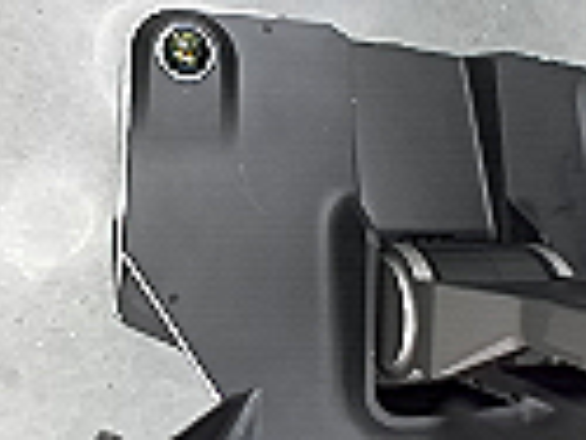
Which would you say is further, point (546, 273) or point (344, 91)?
point (344, 91)

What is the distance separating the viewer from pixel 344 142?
1.470 feet

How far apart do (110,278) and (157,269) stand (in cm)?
33.5

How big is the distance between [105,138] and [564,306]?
65.2 centimetres

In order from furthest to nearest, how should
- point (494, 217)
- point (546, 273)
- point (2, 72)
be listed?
point (2, 72)
point (494, 217)
point (546, 273)

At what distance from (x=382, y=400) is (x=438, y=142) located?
0.309 metres

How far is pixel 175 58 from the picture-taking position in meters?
0.407

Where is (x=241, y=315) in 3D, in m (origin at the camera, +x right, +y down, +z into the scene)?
(-0.048, 0.090, 0.402)

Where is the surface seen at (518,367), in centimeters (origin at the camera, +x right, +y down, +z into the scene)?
(16.4, 10.8, 30.1)

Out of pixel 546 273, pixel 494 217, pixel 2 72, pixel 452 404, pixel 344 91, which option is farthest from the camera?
pixel 2 72

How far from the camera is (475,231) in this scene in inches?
19.86

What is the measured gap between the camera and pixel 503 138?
50.6 centimetres

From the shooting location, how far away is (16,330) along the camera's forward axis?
666mm

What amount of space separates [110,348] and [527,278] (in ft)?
2.013

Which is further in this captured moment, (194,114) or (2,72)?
(2,72)

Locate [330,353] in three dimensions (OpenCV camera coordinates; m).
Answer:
(0.036, 0.128, 0.405)

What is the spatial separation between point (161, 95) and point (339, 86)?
0.598 ft

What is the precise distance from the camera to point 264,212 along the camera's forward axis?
0.421 metres

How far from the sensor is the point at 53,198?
2.188 ft

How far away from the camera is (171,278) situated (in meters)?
0.399

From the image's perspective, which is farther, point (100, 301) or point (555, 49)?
point (555, 49)

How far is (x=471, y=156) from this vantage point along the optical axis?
0.526 meters

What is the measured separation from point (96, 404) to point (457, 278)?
24.03 inches
